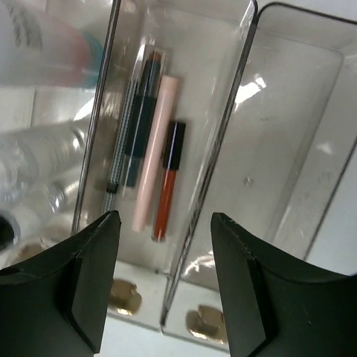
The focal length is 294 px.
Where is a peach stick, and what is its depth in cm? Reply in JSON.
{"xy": [153, 149], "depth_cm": 23.2}
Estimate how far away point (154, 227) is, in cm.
26.0
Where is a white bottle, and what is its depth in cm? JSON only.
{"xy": [4, 38], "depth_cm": 11.8}
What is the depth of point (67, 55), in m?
0.168
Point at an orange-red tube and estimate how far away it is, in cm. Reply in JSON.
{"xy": [168, 182], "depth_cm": 24.0}
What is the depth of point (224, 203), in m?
0.250
